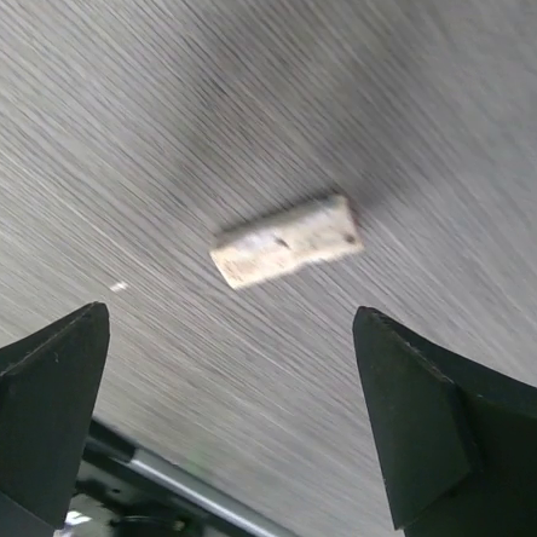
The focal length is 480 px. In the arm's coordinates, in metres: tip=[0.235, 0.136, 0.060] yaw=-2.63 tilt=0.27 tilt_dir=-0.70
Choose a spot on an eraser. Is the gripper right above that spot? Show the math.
Eraser: at (284, 241)
Going straight down, the gripper lands at: (239, 247)
Error right in the image ≈ 0.017 m
Error up in the image ≈ 0.004 m
Image right, in the arm's axes = (cos(yaw), sin(yaw)) = (cos(-2.63), sin(-2.63)) = (-0.872, -0.490)
Image up, in the arm's axes = (-sin(yaw), cos(yaw)) = (0.490, -0.872)
Move = error right × image right + error up × image up = 0.017 × (-0.872, -0.490) + 0.004 × (0.490, -0.872) = (-0.013, -0.012) m
Target = tip + move = (0.235, 0.136) + (-0.013, -0.012) = (0.222, 0.124) m
Distance to move = √((-0.013)² + (-0.012)²) = 0.018 m
Lined up (within 0.02 m)? 0.018 < 0.02, so yes
